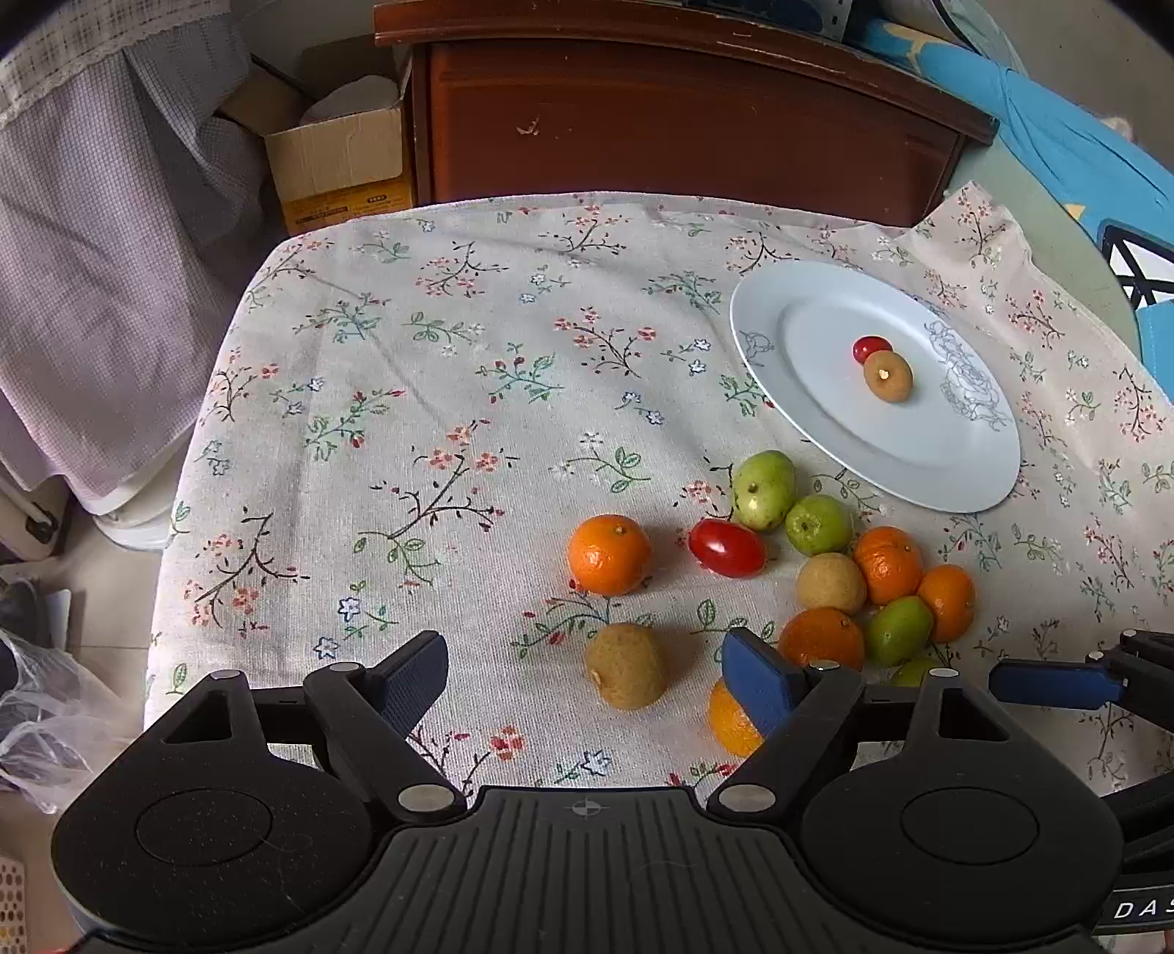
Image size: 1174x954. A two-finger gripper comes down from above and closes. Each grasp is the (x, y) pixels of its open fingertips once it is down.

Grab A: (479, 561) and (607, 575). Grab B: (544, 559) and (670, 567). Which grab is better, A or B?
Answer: B

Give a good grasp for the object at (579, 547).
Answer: [[541, 547], [674, 583]]

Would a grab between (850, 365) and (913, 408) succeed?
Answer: Yes

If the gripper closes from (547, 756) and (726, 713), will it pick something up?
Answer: No

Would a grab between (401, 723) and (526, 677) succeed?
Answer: No

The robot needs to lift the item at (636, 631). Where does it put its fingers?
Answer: [[563, 697], [680, 647]]

